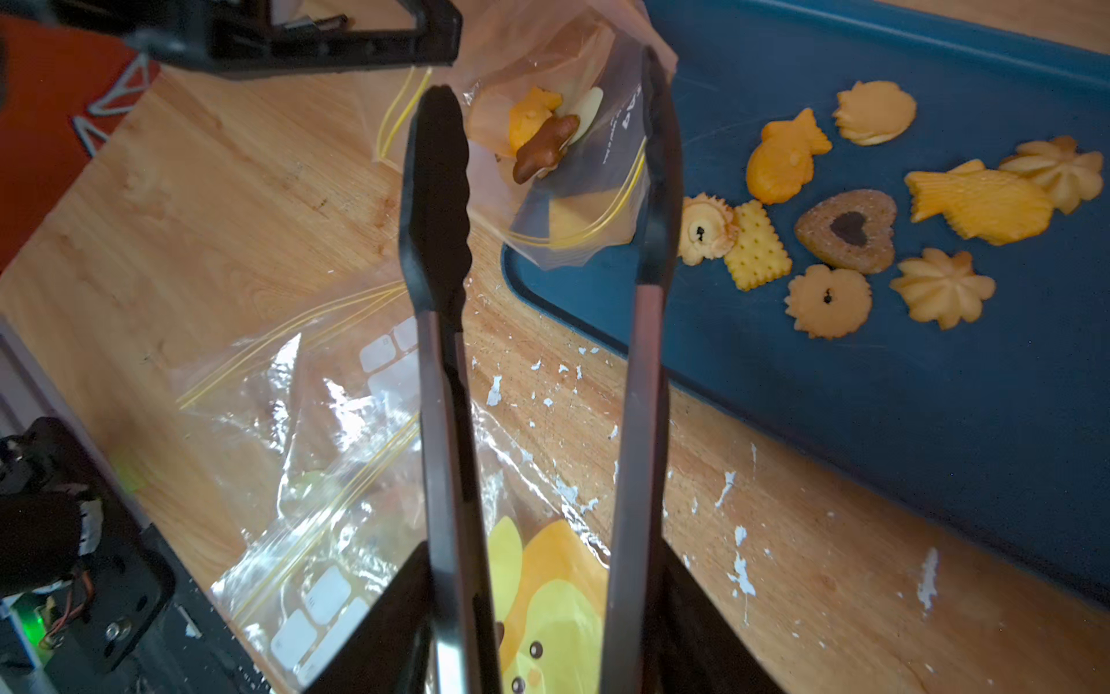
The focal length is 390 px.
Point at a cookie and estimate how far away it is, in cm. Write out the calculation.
Position in the image: (846, 232)
Edges: (843, 268), (847, 192)
Apparent span = √((847 − 843)² + (268 − 192)²) = 76 px
Actual span ≈ 4.5 cm
Distance from the camera = focal length × actual span ÷ apparent span = 390 × 4.5 ÷ 76 = 23.1 cm
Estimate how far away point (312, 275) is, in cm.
31.4
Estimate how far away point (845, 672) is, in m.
0.201
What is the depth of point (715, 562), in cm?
22.2
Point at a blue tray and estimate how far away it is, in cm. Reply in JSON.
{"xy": [961, 417], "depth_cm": 21.0}
